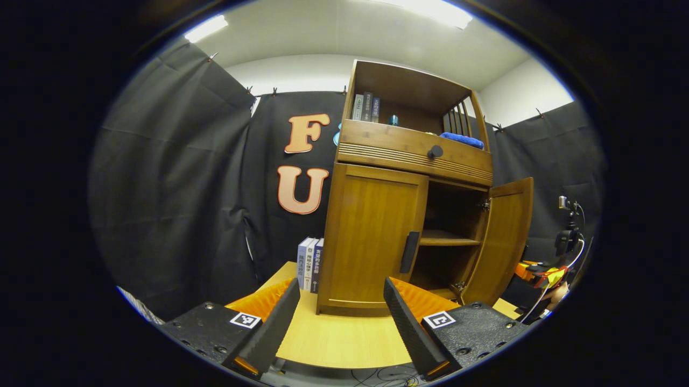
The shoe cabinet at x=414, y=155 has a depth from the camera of 460 mm.
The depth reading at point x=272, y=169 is 1021 mm.
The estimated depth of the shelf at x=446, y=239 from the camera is 487 mm.
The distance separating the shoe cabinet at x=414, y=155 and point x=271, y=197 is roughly 891 mm.
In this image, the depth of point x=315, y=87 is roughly 1046 mm.
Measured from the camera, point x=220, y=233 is 801 mm away.
